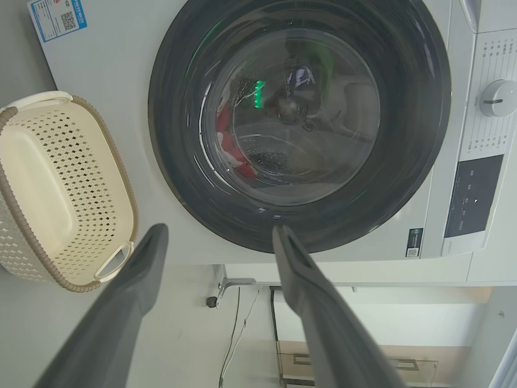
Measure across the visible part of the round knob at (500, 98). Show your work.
Real size ≈ 5.4 cm
Endpoints: (499, 117), (502, 79)
Size in the image = √((502 - 499)² + (117 - 79)²) = 38 px
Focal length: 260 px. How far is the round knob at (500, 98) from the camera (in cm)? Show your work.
Distance = focal length × real size / size in the image = 260 × 5.4 / 38 = 36.9 cm
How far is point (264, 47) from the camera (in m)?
0.41
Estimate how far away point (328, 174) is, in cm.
44.9
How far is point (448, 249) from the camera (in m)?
0.48
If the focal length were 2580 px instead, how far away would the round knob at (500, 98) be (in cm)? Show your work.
Distance = focal length × real size / size in the image = 2580 × 5.4 / 38 = 366.6 cm
